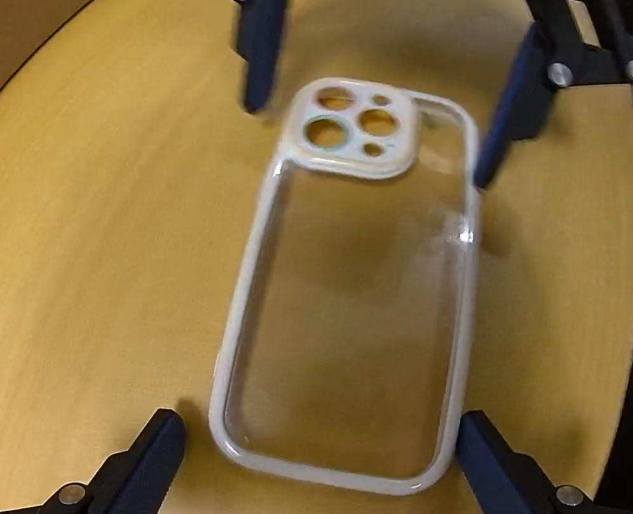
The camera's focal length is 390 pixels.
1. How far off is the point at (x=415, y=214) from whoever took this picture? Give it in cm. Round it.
15 cm.
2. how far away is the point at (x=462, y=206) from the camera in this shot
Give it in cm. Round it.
15 cm.
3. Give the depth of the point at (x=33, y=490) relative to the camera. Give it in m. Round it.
0.11 m.
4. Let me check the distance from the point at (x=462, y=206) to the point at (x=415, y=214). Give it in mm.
21 mm.
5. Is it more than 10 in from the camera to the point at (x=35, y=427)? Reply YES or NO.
NO.
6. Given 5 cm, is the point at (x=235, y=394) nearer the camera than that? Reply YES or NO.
NO.
